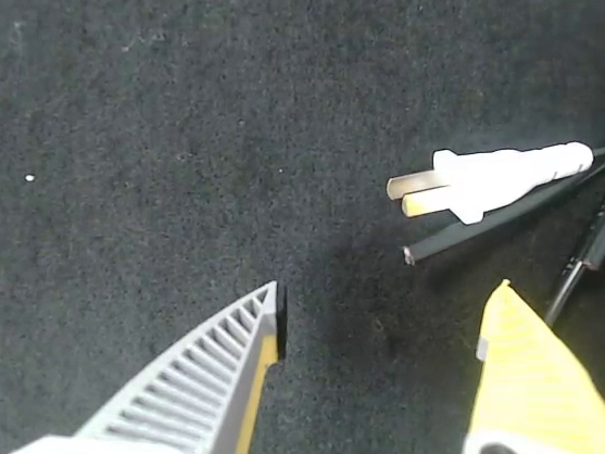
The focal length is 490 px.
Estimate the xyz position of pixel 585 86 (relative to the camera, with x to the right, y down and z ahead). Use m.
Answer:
(0.080, -0.039, 0.138)

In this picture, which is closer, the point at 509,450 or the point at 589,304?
the point at 509,450

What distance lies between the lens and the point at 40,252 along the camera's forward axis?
0.155 metres

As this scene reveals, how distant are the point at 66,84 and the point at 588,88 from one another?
0.154 metres

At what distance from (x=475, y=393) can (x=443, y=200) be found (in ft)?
0.184

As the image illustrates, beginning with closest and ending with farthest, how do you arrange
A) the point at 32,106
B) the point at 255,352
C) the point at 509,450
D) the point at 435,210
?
the point at 509,450, the point at 255,352, the point at 435,210, the point at 32,106

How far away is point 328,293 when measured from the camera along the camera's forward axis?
14.5 centimetres

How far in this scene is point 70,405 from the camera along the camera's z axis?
0.153m

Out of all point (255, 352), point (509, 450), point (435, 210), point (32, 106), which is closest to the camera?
point (509, 450)

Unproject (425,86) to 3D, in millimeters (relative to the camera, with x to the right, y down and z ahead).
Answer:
(36, -41, 143)

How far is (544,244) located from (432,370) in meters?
0.047

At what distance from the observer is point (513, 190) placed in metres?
0.128

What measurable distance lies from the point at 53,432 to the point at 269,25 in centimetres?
14.1

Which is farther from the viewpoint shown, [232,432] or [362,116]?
[362,116]

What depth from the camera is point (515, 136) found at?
140 mm

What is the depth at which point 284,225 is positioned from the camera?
5.77 inches

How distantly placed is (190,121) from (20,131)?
0.180 feet

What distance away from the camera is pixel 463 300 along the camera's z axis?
14.1 cm

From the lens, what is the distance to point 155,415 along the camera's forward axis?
0.084 metres

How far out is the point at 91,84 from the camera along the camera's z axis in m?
0.153

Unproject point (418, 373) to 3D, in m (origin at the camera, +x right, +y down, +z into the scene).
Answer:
(0.033, 0.042, 0.142)

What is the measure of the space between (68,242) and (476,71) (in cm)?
13.2
